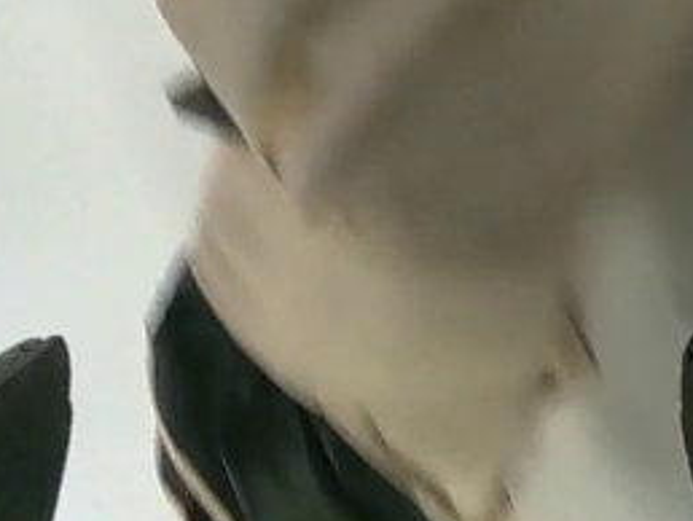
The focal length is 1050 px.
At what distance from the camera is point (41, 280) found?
36.8cm

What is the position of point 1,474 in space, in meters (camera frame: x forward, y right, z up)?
(0.124, -0.040, -0.025)

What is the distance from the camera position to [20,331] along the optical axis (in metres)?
0.400

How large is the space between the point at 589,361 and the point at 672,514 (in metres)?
0.028

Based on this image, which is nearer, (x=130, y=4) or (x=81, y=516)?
(x=130, y=4)

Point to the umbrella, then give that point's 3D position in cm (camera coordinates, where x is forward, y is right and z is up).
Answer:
[374,398], at (14.7, 0.4, -1.9)

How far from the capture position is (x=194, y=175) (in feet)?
0.862

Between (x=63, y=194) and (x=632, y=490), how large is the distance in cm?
21.7

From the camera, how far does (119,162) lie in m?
0.295

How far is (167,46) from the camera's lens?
257 millimetres

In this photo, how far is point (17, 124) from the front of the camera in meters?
0.347

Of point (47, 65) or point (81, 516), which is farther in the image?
point (81, 516)

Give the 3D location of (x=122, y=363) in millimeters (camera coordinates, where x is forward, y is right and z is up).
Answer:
(332, -70, -32)

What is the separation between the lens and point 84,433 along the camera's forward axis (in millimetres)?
378

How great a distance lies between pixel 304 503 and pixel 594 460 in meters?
0.053

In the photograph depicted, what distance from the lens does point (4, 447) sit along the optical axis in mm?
125
